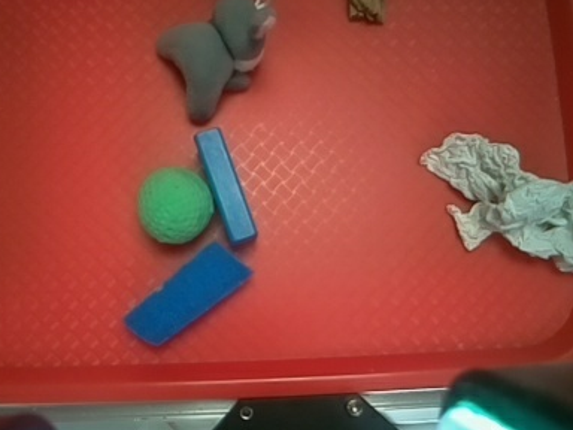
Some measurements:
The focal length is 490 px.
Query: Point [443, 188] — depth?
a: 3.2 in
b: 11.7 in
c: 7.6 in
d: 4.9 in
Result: b
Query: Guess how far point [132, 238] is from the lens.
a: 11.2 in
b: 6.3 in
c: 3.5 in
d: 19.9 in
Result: a
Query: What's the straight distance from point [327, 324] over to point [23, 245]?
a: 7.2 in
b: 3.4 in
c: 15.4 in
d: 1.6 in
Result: a
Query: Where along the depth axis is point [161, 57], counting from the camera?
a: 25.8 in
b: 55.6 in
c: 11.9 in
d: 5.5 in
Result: c
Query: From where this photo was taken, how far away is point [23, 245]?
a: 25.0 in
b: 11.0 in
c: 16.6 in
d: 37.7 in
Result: b
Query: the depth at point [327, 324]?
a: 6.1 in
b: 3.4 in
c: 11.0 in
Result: c
